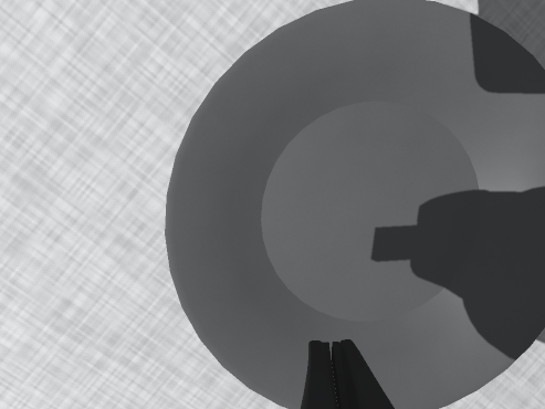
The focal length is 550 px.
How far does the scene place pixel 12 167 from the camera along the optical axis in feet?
0.664

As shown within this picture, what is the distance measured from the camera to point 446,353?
0.221 m

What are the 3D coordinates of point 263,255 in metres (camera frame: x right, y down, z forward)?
(-0.003, 0.020, 0.214)

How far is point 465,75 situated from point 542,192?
5.6 centimetres

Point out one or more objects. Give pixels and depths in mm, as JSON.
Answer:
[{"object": "plate", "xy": [378, 202], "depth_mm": 215}]

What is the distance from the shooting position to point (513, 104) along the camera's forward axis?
20.1 centimetres

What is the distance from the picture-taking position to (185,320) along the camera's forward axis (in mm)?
221

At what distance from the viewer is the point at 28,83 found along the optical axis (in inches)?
7.76

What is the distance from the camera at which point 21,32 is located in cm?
19.3

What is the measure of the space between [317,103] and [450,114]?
52mm

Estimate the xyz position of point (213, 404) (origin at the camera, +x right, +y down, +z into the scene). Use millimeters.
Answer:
(-24, 83, 230)

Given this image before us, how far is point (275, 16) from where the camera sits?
0.659ft

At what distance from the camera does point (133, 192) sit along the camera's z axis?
0.209m

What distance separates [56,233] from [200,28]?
93 mm

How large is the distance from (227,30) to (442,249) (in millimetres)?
121
